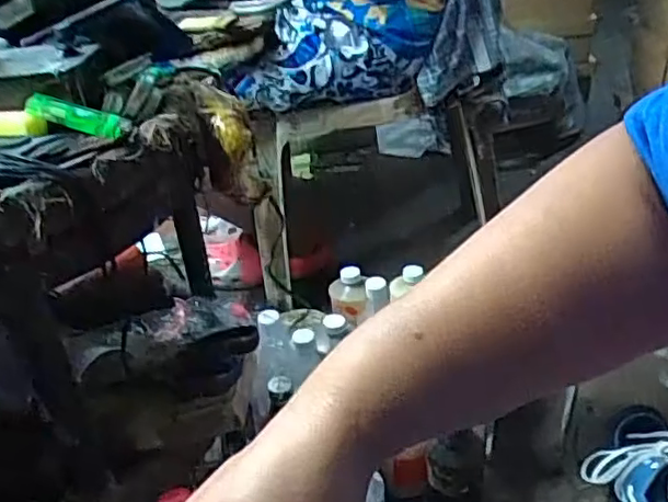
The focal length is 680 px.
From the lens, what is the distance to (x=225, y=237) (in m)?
1.336

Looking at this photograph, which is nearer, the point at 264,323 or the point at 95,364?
the point at 95,364

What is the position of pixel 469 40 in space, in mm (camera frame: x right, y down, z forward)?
(194, -303, 981)

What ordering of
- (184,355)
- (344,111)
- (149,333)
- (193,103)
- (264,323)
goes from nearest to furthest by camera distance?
(193,103) → (184,355) → (149,333) → (264,323) → (344,111)

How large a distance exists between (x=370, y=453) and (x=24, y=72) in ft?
1.417

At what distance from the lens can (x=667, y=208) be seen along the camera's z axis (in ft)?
0.927

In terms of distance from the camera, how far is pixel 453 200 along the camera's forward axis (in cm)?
145.8

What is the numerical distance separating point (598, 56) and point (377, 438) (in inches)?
72.99

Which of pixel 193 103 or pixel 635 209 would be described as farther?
pixel 193 103

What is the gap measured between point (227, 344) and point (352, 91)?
491 millimetres

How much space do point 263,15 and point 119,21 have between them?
410 millimetres

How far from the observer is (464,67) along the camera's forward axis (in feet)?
3.291

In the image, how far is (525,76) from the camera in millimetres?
1606

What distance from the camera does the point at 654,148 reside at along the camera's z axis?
28.2 centimetres

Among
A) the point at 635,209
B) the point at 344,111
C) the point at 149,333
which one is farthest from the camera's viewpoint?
the point at 344,111

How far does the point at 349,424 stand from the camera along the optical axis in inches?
10.41

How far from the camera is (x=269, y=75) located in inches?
37.11

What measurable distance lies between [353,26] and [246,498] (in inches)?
30.73

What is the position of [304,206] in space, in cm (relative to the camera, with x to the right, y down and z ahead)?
(-6.1, -9.3, 143.6)

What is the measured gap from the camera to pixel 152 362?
634 mm

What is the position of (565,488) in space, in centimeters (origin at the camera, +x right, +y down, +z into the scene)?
(29.4, 30.1, 86.5)

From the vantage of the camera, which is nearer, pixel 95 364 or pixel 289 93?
pixel 95 364

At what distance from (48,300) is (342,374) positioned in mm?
265
